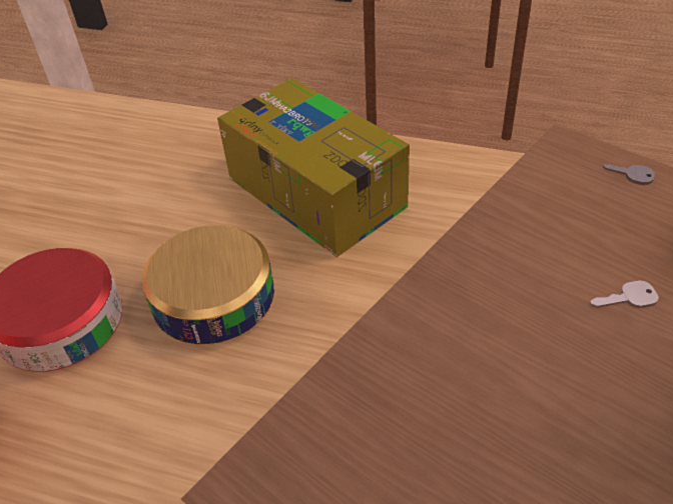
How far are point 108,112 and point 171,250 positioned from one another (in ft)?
0.808

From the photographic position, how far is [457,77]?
2235mm

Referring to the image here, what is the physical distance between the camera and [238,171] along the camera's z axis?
0.566 meters

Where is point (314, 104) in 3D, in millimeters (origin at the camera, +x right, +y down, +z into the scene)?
(-17, -114, 548)

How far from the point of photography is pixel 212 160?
60.7 cm

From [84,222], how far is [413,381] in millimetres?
292

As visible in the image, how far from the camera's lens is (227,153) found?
56.4 cm

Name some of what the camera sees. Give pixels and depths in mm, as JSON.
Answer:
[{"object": "box", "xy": [316, 164], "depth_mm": 497}, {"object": "can", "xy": [208, 284], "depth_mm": 459}, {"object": "key", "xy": [634, 173], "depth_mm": 560}]

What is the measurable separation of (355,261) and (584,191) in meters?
0.192

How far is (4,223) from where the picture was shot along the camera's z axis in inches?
22.22

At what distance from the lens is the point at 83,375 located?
45.7cm

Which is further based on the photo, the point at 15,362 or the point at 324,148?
the point at 324,148

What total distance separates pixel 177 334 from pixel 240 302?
4.9cm

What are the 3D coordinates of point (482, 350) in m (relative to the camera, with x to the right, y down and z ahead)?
(0.093, 0.063, 0.453)

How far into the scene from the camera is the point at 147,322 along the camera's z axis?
0.485 metres

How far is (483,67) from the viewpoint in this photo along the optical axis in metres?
2.267

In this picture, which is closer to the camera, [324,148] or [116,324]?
[116,324]
